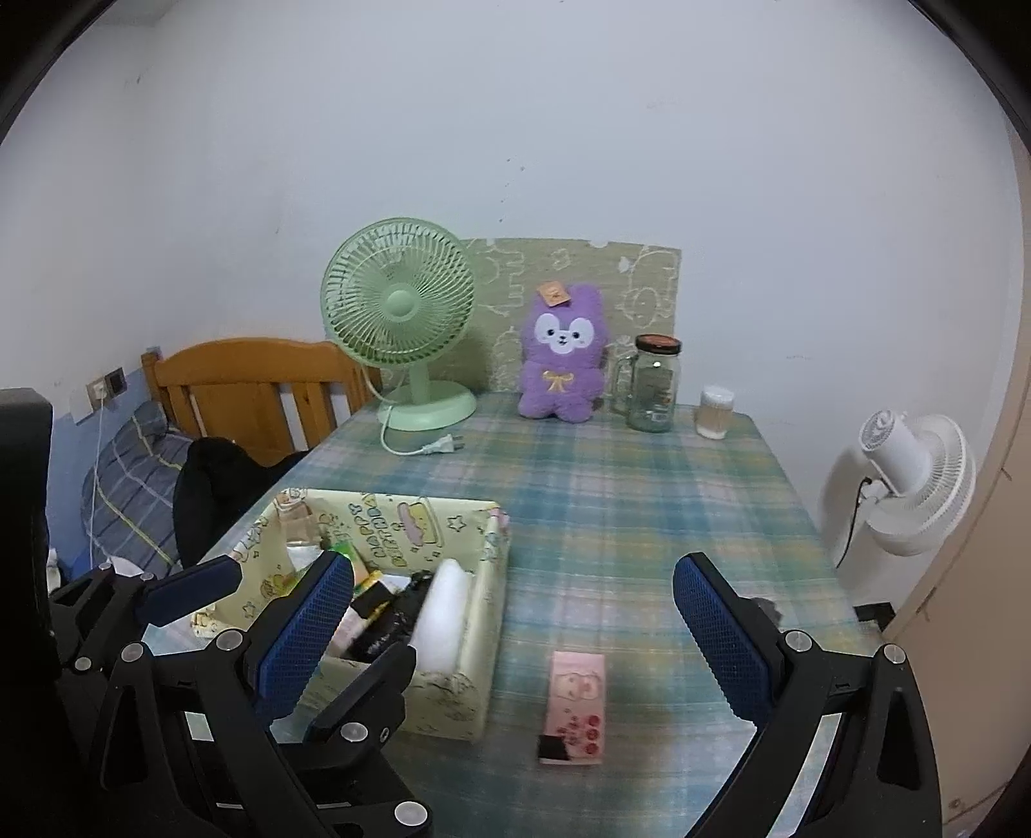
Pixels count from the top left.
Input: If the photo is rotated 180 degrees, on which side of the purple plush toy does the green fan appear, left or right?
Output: right
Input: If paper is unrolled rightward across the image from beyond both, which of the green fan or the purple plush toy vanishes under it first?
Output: the green fan
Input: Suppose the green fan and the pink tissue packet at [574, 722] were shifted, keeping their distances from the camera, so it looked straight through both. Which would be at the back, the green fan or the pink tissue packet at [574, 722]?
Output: the green fan
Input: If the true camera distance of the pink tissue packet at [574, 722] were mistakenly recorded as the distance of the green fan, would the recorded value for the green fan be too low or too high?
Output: too low
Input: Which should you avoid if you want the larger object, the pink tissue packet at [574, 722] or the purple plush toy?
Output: the pink tissue packet
